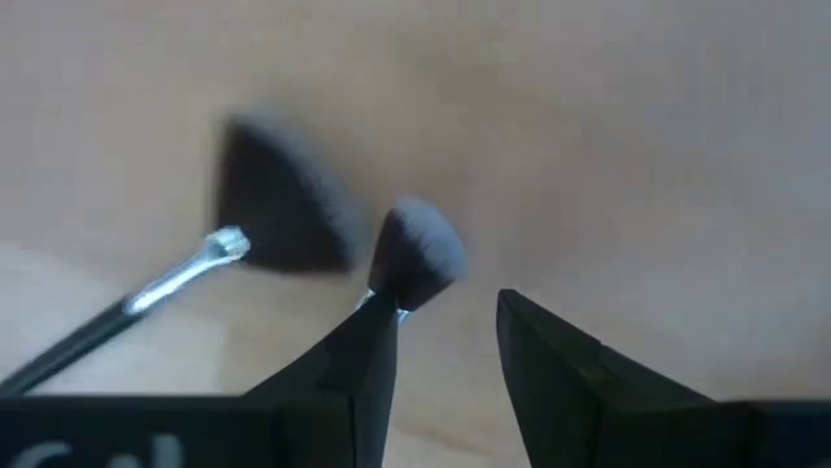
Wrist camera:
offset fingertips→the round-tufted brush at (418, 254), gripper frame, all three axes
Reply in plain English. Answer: 0.9 cm to the left, 1.1 cm up and 0.7 cm forward.
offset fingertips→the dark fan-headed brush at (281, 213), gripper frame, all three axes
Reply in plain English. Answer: 4.6 cm to the left, 2.1 cm up and 1.0 cm forward.
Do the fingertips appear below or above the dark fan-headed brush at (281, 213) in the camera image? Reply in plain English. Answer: The fingertips appear below the dark fan-headed brush at (281, 213) in the camera image.
